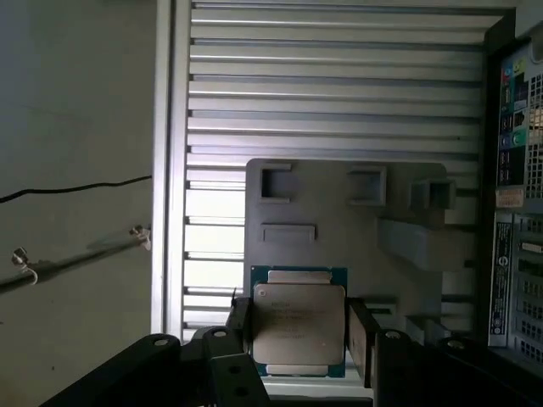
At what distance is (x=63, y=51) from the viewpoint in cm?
120.6

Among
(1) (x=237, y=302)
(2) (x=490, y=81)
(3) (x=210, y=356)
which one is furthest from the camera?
(2) (x=490, y=81)

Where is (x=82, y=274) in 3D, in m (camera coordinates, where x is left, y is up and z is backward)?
(0.696, -0.245, -1.221)

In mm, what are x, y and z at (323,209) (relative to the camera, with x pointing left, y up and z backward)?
(-56, -2, -365)

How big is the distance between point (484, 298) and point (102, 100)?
4.246 feet

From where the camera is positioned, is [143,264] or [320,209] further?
[143,264]

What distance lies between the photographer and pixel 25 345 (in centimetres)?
124.2

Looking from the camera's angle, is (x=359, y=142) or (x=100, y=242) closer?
(x=359, y=142)

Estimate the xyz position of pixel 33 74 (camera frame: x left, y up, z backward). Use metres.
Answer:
(0.870, 0.487, -1.209)

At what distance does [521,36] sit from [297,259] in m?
0.300

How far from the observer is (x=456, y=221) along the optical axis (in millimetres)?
369

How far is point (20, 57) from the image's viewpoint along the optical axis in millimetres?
1209

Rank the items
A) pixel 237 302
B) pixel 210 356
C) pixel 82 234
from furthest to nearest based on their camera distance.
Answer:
pixel 82 234 > pixel 237 302 > pixel 210 356

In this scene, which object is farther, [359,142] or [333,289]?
[359,142]

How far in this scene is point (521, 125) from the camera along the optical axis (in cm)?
31.5

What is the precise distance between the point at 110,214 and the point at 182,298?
96.8 cm

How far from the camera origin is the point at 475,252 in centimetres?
36.7

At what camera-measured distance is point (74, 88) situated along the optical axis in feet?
3.963

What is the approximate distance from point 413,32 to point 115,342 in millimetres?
1334

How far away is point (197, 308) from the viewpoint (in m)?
0.378

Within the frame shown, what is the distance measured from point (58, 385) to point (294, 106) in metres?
1.448

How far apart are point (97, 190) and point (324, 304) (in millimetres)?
1249

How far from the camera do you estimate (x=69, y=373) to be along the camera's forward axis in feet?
4.100
